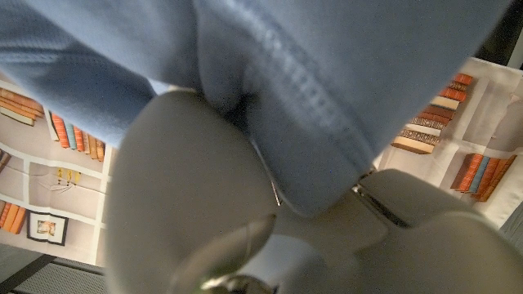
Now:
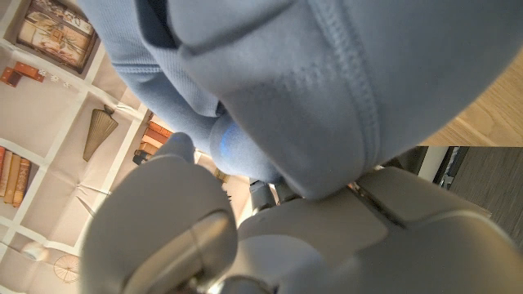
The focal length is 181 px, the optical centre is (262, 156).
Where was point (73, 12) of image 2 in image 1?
out of view
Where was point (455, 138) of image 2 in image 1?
out of view
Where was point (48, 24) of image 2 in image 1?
out of view
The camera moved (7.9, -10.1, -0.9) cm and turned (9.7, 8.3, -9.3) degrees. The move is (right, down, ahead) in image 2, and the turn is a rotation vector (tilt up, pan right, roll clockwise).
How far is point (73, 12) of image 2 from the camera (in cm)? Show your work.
Match in image 1: out of view, so can't triangulate
Depth by eye ≈ 42.5 cm
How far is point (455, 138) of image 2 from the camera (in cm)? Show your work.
Match in image 1: out of view, so can't triangulate
Depth by eye ≈ 28.6 cm
